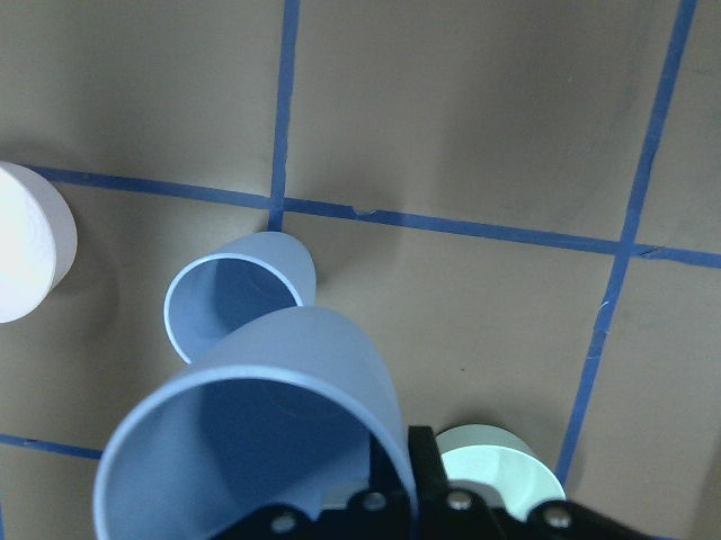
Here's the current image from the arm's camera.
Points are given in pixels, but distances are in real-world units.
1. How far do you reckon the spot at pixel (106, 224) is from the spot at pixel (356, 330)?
It's about 26.3 centimetres.
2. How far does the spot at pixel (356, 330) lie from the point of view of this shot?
I'd estimate 21.0 centimetres.
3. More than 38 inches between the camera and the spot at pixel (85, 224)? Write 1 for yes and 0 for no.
0
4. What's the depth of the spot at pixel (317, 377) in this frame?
The spot at pixel (317, 377) sits about 13.0 centimetres away.
